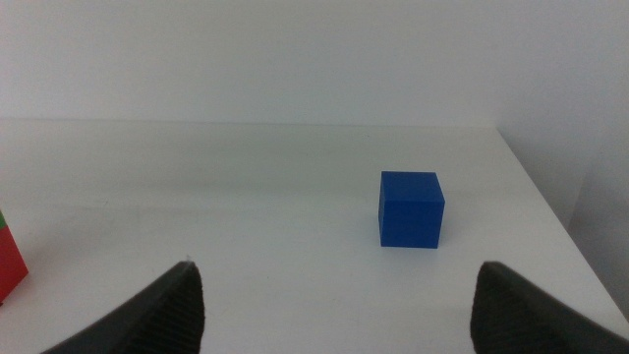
Suppose you drive the end effector forward by 15 inches. Would you still come up short of the red cube at pixel <8, 260>? Return a boolean.
False
What's the left-right separation from the fingertips to the red cube at pixel <8, 260>?
Just about 9.5 inches to the left.
